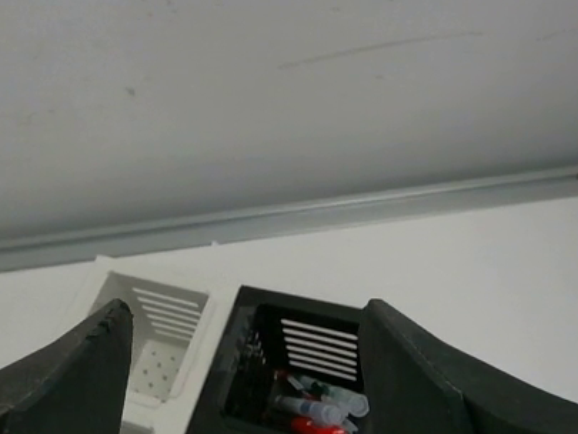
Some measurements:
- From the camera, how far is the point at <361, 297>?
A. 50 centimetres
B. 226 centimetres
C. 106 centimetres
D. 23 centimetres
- A. 50 centimetres
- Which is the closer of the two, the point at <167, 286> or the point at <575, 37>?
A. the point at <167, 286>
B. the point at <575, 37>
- A. the point at <167, 286>
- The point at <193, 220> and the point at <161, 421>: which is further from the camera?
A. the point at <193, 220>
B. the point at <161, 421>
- A. the point at <193, 220>
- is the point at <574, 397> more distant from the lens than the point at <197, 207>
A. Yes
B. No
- B. No
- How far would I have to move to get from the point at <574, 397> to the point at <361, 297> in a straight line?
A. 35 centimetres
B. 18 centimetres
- B. 18 centimetres
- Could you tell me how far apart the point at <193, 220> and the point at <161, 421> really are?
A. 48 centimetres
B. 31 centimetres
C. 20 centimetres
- B. 31 centimetres
